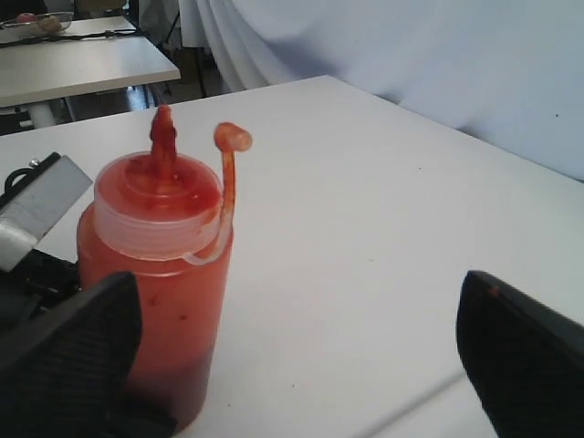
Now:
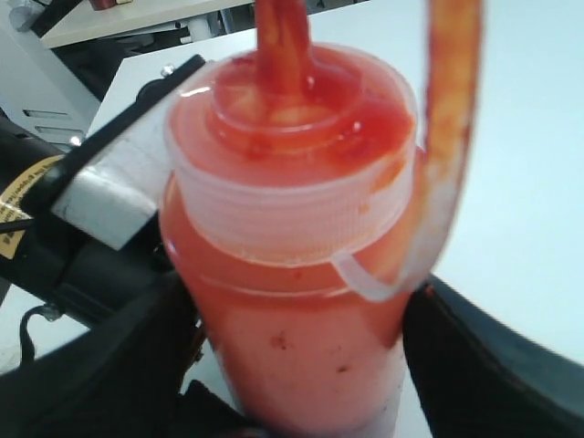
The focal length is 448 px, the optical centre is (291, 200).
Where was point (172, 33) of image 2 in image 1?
[11, 117]
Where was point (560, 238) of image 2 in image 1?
[320, 268]
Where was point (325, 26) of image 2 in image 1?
hidden
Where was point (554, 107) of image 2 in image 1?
[325, 182]
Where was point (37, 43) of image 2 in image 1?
out of view
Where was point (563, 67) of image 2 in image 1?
[334, 154]
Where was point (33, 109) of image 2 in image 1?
out of view
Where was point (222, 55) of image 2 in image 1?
[65, 141]
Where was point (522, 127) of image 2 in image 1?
[304, 196]
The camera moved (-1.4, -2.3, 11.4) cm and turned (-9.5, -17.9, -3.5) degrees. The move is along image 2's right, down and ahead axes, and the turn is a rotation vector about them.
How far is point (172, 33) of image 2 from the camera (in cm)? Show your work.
In image 1: (11, 117)
Lens distortion: small
Without the rotation = (11, 117) rotated by (9.5, 17.9, 3.5) degrees = (178, 41)
Parallax in y = 41 - 33 = 8 px, too small to triangulate
Estimated depth ~ 101.3 cm
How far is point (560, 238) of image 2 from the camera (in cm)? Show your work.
In image 1: (320, 268)
Lens distortion: small
Without the rotation = (320, 268) rotated by (9.5, 17.9, 3.5) degrees = (465, 201)
Parallax in x = 465 - 560 = -95 px
Pixels from centre = 465 - 291 = 174 px
Depth = (focal length * move right - pixels from centre * move ahead) / parallax = (448 * (-1.4) - 174 * 11.4) / (-95) = (-627.2 - 1983.6) / (-95) = -2610.8 / (-95) = 27.5 cm
